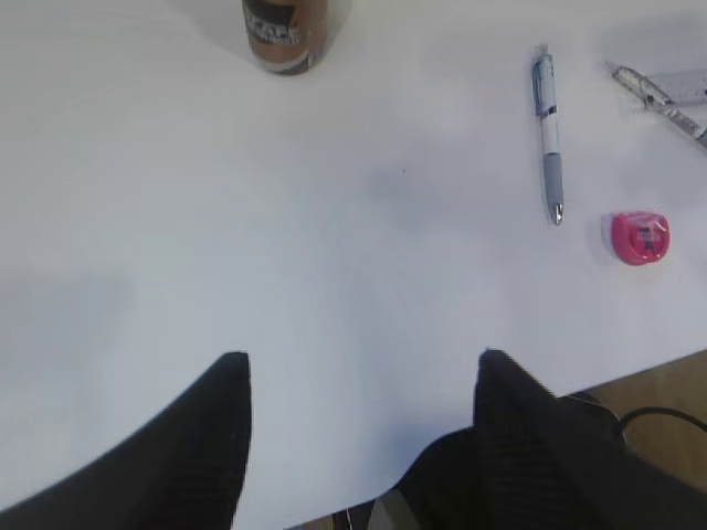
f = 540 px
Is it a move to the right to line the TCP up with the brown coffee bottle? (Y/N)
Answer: N
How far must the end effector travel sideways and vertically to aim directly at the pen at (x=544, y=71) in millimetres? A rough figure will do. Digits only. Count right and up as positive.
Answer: (+144, +48)
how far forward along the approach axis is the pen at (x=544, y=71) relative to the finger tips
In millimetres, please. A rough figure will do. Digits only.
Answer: 349
